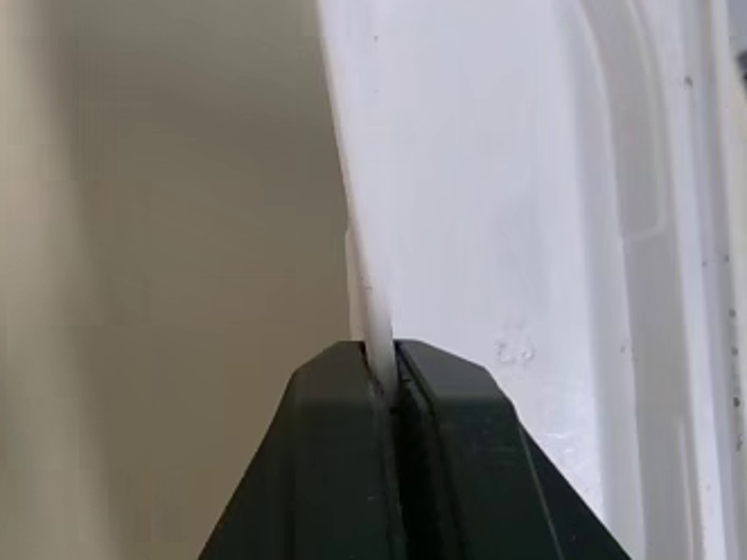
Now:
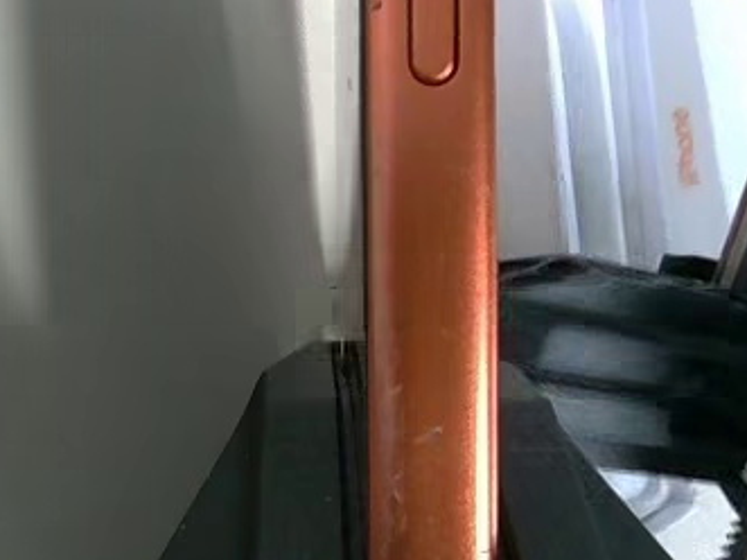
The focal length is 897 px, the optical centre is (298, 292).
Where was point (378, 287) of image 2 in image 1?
moved
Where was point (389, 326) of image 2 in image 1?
moved
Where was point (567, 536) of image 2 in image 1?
on the gripper
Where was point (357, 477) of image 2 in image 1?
on the gripper
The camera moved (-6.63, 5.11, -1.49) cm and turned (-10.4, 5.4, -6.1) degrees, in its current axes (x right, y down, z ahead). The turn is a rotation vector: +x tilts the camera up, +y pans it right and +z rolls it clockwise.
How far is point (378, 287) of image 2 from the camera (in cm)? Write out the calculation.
Same point in image 1: it moved, so can't triangulate
Estimated depth ≈ 6.3 cm
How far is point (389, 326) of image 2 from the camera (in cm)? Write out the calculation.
Same point in image 1: it moved, so can't triangulate
Estimated depth ≈ 6.2 cm
